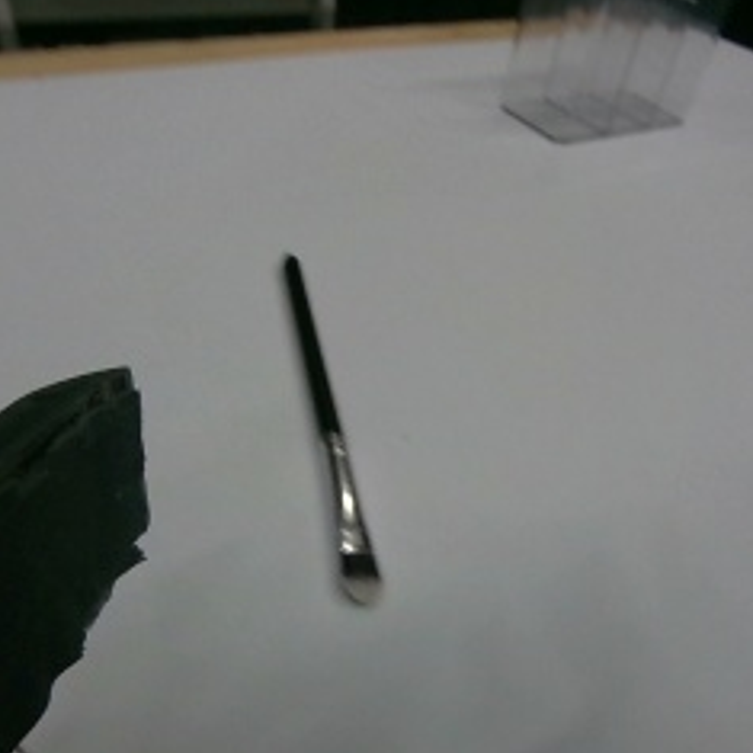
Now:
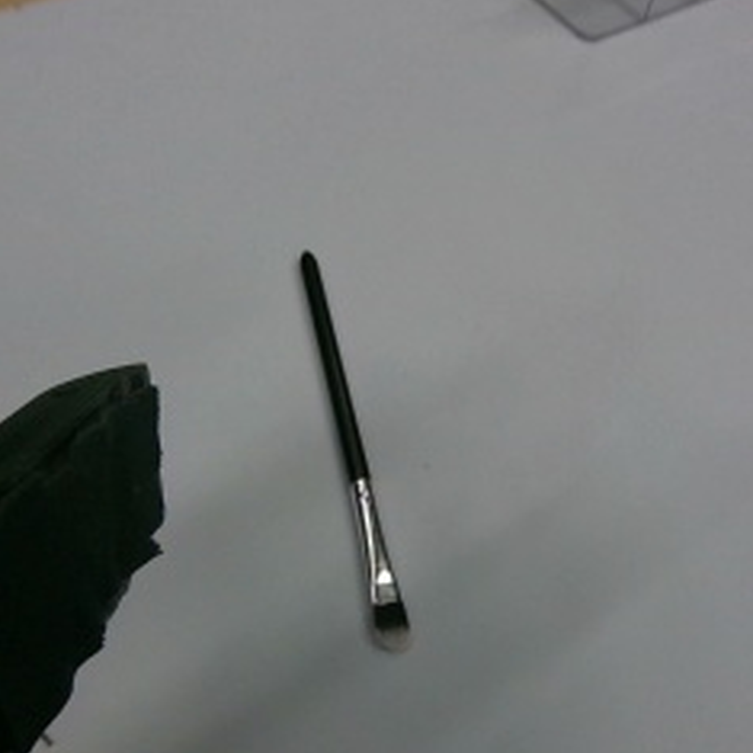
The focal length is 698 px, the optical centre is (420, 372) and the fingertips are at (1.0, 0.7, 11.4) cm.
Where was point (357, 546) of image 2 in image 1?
[325, 499]
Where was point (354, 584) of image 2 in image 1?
[322, 536]
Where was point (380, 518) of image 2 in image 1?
[353, 476]
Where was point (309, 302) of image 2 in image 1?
[290, 296]
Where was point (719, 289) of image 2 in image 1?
[690, 325]
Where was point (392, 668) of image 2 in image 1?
[360, 623]
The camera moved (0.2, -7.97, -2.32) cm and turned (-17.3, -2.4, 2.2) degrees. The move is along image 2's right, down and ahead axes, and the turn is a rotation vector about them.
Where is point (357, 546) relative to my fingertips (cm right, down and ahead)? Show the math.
Match in image 1: (325, 499)
Lens distortion: small
Corrected for the turn = (325, 499) rotated by (17.3, 2.4, -2.2) degrees = (356, 289)
Parallax in y = 289 − 546 = -257 px
Pixels from centre = 289 − 372 = -83 px
Depth = (focal length × move down − pixels from centre × move ahead) ÷ parallax = (698 × (-7.97) − (-83) × (-2.32)) ÷ (-257) = (-5563.06 − 192.56) ÷ (-257) = -5755.62 ÷ (-257) = 22.4 cm
Right of the camera = (x − centre x) × depth ÷ focal length = (357 − 420) × 22.4 ÷ 698 = -2.0 cm
Down from the camera = (y − centre y) × depth ÷ focal length = (546 − 372) × 22.4 ÷ 698 = 5.6 cm
From the fingertips = (right, down, depth) − fingertips = (-2.0, 5.6, 22.4) − (1.0, 0.7, 11.4) = (-3.0, 4.9, 11.0) cm
Between the fingers? no
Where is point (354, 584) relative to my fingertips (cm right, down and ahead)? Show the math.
Match in image 1: (322, 536)
Lens distortion: small
Corrected for the turn = (322, 536) rotated by (17.3, 2.4, -2.2) degrees = (356, 325)
Parallax in y = 325 − 584 = -259 px
Pixels from centre = 325 − 372 = -47 px
Depth = (focal length × move down − pixels from centre × move ahead) ÷ parallax = (698 × (-7.97) − (-47) × (-2.32)) ÷ (-259) = (-5563.06 − 109.04) ÷ (-259) = -5672.1 ÷ (-259) = 21.9 cm
Right of the camera = (x − centre x) × depth ÷ focal length = (354 − 420) × 21.9 ÷ 698 = -2.1 cm
Down from the camera = (y − centre y) × depth ÷ focal length = (584 − 372) × 21.9 ÷ 698 = 6.7 cm
From the fingertips = (right, down, depth) − fingertips = (-2.1, 6.7, 21.9) − (1.0, 0.7, 11.4) = (-3.1, 6.0, 10.5) cm
Between the fingers? no
